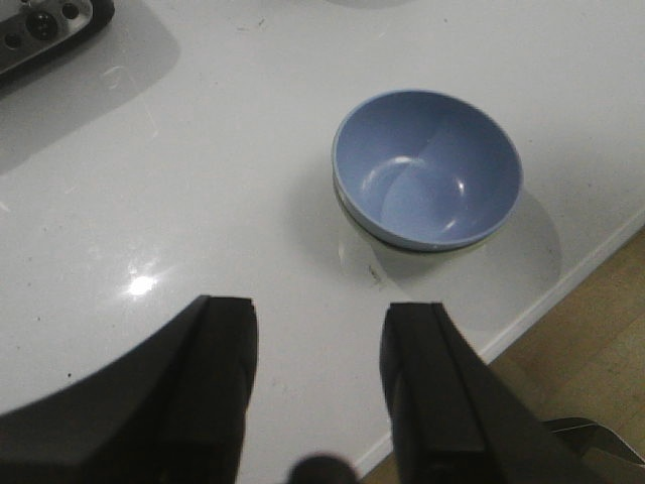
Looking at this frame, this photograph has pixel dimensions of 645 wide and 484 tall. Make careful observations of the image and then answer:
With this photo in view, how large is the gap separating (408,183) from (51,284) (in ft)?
0.974

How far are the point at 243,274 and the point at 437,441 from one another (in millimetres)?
328

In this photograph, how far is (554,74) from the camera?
1.526 feet

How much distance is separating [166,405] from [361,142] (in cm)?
31.7

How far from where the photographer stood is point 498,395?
83mm

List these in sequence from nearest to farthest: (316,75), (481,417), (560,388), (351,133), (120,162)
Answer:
1. (481,417)
2. (351,133)
3. (120,162)
4. (316,75)
5. (560,388)

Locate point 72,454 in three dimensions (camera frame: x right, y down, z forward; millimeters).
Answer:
(-31, 28, 60)

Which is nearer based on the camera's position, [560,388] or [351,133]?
[351,133]

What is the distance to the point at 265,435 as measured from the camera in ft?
1.093

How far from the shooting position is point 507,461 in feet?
0.224

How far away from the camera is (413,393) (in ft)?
0.274

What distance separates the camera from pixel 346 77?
0.483 m

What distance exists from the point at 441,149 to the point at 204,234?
20.6cm

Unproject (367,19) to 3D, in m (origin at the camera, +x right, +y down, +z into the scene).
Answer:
(0.046, -0.208, 0.518)

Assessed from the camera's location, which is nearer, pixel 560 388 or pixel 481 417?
pixel 481 417

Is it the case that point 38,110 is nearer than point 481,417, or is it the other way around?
point 481,417

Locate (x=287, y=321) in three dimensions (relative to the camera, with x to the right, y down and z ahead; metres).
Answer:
(-0.027, 0.076, 0.370)

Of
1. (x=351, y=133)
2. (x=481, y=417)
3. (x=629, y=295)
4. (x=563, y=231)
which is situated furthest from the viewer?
(x=629, y=295)

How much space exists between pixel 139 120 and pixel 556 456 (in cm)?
47.5

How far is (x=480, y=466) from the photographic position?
7.1 centimetres

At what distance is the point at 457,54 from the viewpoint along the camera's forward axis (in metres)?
0.486

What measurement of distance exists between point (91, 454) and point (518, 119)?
449mm

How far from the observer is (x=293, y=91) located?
0.479 m
